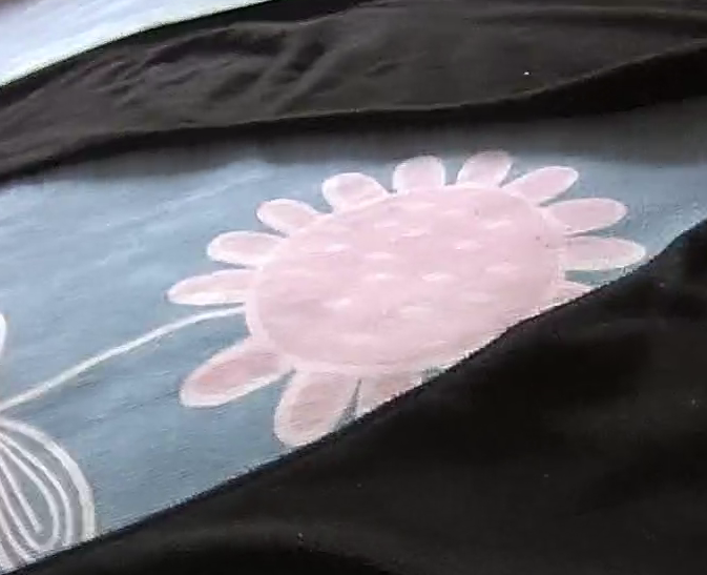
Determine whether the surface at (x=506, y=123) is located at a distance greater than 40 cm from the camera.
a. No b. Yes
a.
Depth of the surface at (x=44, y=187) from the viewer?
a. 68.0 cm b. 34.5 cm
b.
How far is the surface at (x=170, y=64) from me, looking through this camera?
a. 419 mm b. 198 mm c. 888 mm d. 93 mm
a.
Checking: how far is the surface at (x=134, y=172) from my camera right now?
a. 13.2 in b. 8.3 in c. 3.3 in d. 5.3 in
a.
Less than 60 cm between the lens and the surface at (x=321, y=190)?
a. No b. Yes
b.
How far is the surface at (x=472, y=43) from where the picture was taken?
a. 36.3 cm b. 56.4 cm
a.
